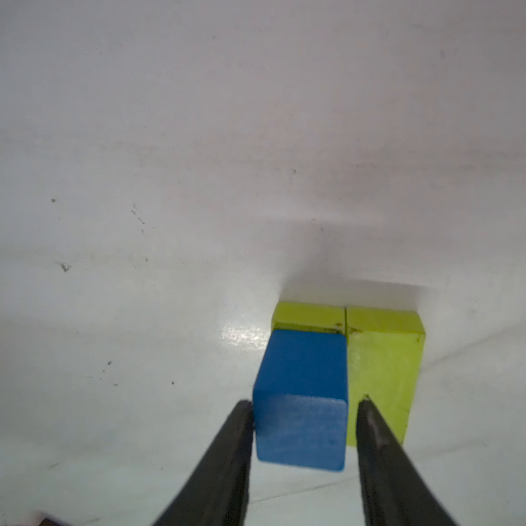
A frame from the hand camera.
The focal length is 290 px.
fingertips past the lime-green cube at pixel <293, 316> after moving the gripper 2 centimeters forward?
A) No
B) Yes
A) No
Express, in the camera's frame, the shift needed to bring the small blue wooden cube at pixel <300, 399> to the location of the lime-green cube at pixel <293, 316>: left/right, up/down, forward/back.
Left by 0 centimeters, then up by 2 centimeters, then forward by 3 centimeters
